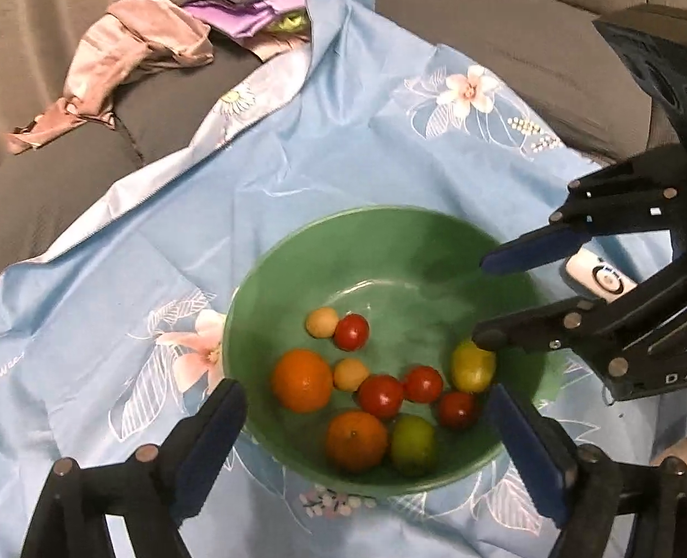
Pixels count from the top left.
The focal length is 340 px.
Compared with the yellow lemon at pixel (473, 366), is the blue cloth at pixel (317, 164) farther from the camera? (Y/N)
Y

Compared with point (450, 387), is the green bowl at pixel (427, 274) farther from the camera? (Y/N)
Y

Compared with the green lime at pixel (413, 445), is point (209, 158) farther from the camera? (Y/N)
Y

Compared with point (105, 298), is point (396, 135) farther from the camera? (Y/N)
Y

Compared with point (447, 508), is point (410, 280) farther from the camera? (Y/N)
Y

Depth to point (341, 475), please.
~7 in

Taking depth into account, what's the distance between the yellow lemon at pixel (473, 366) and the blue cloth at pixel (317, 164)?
~14 in

